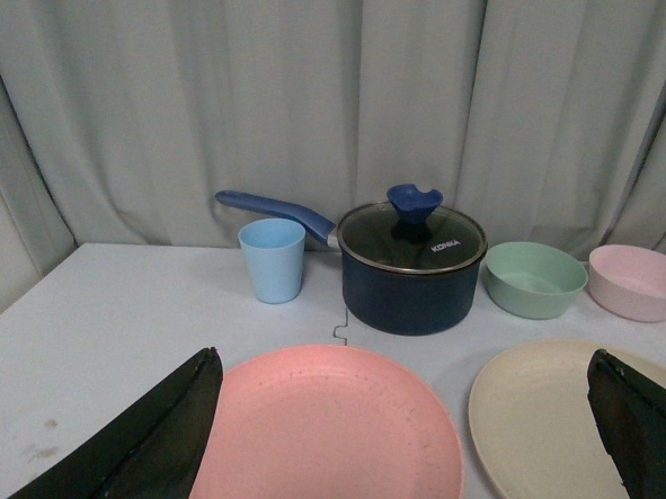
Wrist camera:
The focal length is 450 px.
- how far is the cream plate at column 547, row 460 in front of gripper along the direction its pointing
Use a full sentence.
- Only counting the approach direction, the cream plate at column 547, row 460 is forward of the fingertip plane by 15.3 centimetres.
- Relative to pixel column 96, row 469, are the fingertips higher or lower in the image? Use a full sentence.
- The fingertips are higher in the image.
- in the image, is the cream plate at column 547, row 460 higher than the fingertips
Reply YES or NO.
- NO.
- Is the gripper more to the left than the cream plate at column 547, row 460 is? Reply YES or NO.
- YES
